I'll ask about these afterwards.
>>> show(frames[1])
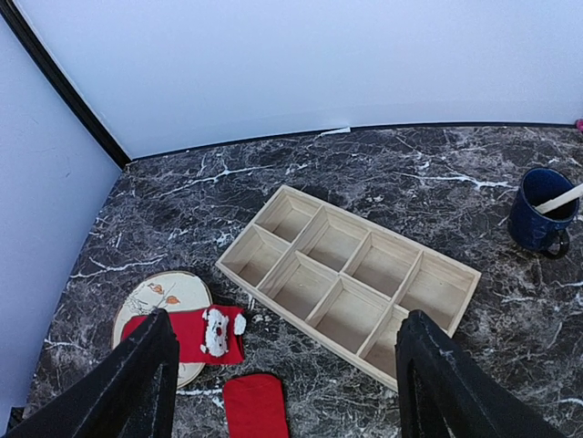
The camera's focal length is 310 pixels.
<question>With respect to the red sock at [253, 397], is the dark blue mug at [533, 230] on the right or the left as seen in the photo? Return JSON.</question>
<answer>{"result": "right"}</answer>
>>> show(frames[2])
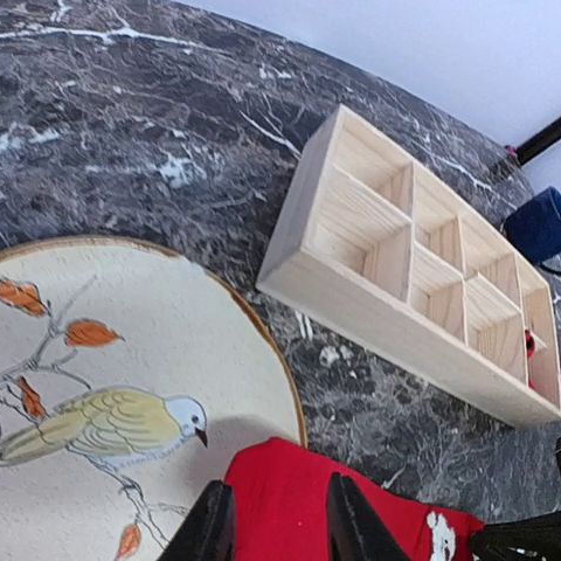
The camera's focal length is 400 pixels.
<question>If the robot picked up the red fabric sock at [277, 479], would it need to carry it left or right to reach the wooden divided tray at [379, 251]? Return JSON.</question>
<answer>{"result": "right"}</answer>
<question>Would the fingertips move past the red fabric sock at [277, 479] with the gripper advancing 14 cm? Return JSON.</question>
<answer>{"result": true}</answer>
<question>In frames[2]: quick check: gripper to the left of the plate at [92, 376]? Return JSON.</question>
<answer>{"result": false}</answer>
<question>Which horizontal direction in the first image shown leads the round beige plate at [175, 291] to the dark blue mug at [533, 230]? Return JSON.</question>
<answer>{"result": "right"}</answer>
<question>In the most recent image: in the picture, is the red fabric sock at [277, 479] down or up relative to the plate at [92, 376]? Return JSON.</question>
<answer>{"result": "down"}</answer>
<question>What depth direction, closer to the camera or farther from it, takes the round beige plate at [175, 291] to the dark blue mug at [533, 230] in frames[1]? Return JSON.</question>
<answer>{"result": "closer"}</answer>
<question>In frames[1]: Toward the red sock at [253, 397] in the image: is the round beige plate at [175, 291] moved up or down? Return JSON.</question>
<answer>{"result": "down"}</answer>
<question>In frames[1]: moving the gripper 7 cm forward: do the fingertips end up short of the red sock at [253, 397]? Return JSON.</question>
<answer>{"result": true}</answer>
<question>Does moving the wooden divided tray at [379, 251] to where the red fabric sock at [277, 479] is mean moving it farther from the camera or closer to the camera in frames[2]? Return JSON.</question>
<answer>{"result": "closer"}</answer>
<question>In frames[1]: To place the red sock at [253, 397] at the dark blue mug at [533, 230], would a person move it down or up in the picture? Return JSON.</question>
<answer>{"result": "up"}</answer>
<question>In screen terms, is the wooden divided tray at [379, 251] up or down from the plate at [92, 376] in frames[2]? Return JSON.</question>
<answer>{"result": "up"}</answer>
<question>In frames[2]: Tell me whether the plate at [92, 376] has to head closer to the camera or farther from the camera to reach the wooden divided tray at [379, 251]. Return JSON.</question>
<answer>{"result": "farther"}</answer>
